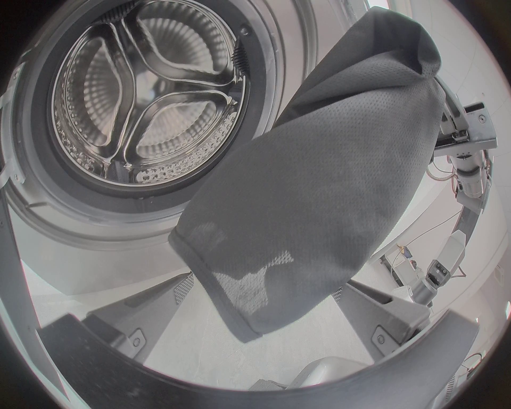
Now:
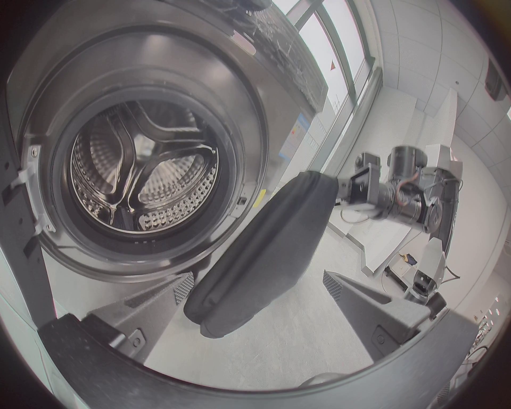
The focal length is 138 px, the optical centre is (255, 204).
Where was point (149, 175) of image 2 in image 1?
[151, 120]
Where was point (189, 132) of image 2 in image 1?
[203, 73]
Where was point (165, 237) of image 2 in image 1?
[164, 192]
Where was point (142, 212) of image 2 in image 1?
[140, 168]
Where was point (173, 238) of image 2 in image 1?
[175, 194]
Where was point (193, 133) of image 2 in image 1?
[206, 74]
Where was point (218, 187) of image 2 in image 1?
[240, 131]
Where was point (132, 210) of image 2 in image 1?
[128, 165]
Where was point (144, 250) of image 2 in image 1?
[136, 208]
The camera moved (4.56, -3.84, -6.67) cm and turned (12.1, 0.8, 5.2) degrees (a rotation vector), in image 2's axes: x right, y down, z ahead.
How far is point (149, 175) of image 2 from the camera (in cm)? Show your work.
In image 1: (151, 120)
Lens distortion: too large to triangulate
Depth ≈ 40.0 cm
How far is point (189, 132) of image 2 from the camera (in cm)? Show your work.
In image 1: (203, 73)
Lens distortion: too large to triangulate
Depth ≈ 41.4 cm
